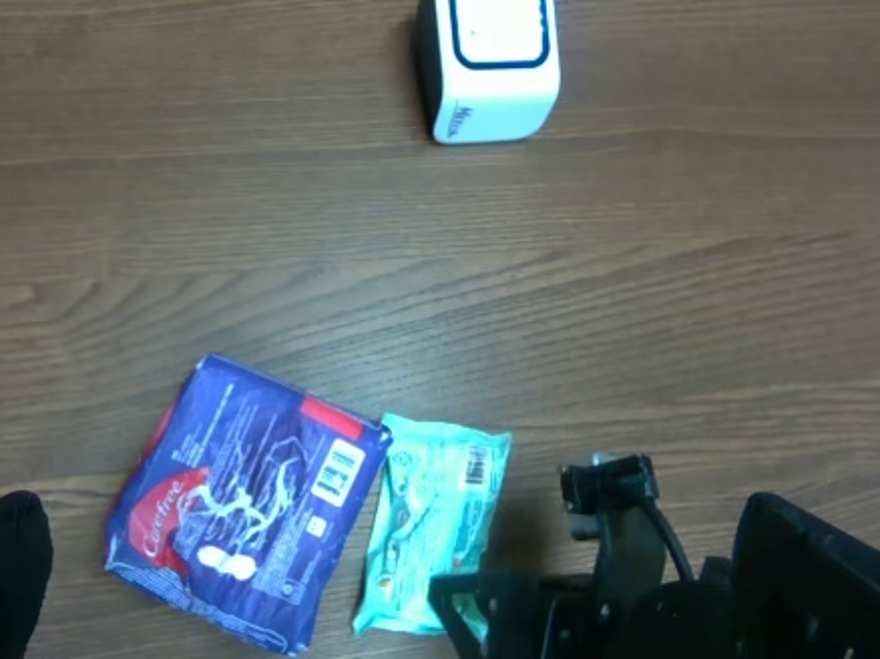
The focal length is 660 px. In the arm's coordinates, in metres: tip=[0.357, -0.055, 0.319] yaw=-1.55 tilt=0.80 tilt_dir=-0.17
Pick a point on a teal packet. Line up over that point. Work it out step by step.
Teal packet: pixel (447, 459)
Where the gripper would land: (281, 522)
Offset right in the image ≈ 0.102 m
Offset up in the image ≈ 0.038 m
Image right, in the arm's axes = (cos(yaw), sin(yaw)) = (cos(-1.55), sin(-1.55)) = (0.021, -1.000)
Image up, in the arm's axes = (-sin(yaw), cos(yaw)) = (1.000, 0.021)
Move = offset right × image right + offset up × image up = 0.102 × (0.021, -1.000) + 0.038 × (1.000, 0.021) = (0.040, -0.101) m
Target = tip + move = (0.357, -0.055) + (0.040, -0.101) = (0.397, -0.156) m
Distance to move = √(0.040² + (-0.101)²) = 0.109 m
Lined up before the move (within 0.02 m)? 0.109 ≥ 0.02, so no
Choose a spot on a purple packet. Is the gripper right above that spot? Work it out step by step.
Purple packet: pixel (246, 489)
Where the gripper would land: (281, 522)
Offset right in the image ≈ -0.019 m
Offset up in the image ≈ 0.016 m
Image right, in the arm's axes = (cos(yaw), sin(yaw)) = (cos(-1.55), sin(-1.55)) = (0.021, -1.000)
Image up, in the arm's axes = (-sin(yaw), cos(yaw)) = (1.000, 0.021)
Move = offset right × image right + offset up × image up = -0.019 × (0.021, -1.000) + 0.016 × (1.000, 0.021) = (0.016, 0.019) m
Target = tip + move = (0.357, -0.055) + (0.016, 0.019) = (0.373, -0.036) m
Distance to move = √(0.016² + 0.019²) = 0.025 m
Lined up (within 0.02 m)? 0.025 ≥ 0.02, so no
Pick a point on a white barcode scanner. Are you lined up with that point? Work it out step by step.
White barcode scanner: pixel (487, 57)
Where the gripper would land: (281, 522)
Offset right in the image ≈ 0.124 m
Offset up in the image ≈ 0.304 m
Image right, in the arm's axes = (cos(yaw), sin(yaw)) = (cos(-1.55), sin(-1.55)) = (0.021, -1.000)
Image up, in the arm's axes = (-sin(yaw), cos(yaw)) = (1.000, 0.021)
Move = offset right × image right + offset up × image up = 0.124 × (0.021, -1.000) + 0.304 × (1.000, 0.021) = (0.307, -0.118) m
Target = tip + move = (0.357, -0.055) + (0.307, -0.118) = (0.664, -0.173) m
Distance to move = √(0.307² + (-0.118)²) = 0.329 m
Lined up (within 0.02 m)? 0.329 ≥ 0.02, so no
